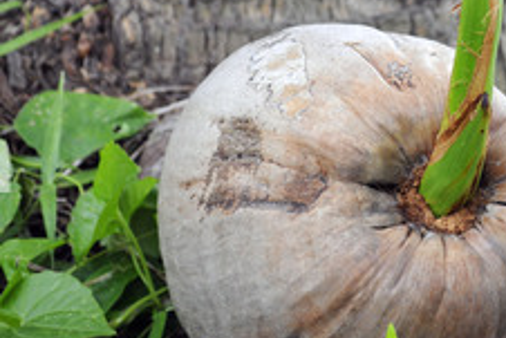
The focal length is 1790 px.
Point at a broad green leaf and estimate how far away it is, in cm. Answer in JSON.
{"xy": [79, 121], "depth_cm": 110.9}
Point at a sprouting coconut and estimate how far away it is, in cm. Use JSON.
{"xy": [388, 124], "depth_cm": 92.4}
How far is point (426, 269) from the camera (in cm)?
88.4
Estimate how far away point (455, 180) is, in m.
0.894
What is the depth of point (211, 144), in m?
0.927
